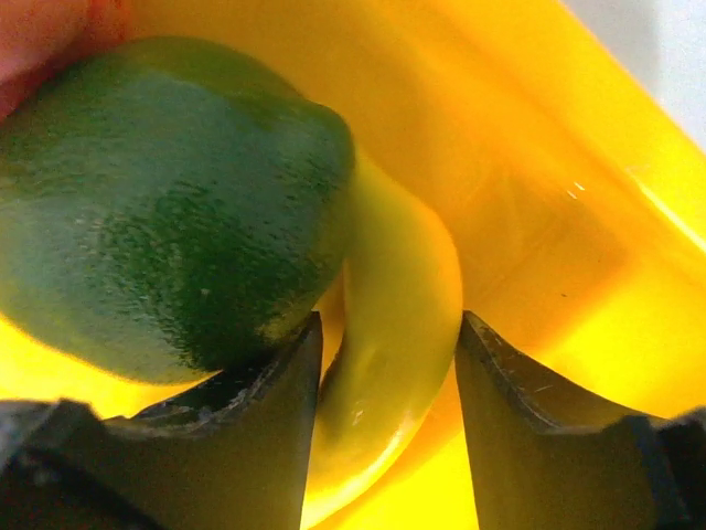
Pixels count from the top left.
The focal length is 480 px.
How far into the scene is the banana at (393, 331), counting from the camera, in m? 0.122 meters
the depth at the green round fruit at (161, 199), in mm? 92 millimeters
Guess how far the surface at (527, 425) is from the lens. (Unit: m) 0.068 meters
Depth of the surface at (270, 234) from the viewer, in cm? 9.7 centimeters
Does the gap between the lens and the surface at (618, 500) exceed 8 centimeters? No
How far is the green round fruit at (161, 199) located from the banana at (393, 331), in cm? 6.3 centimeters
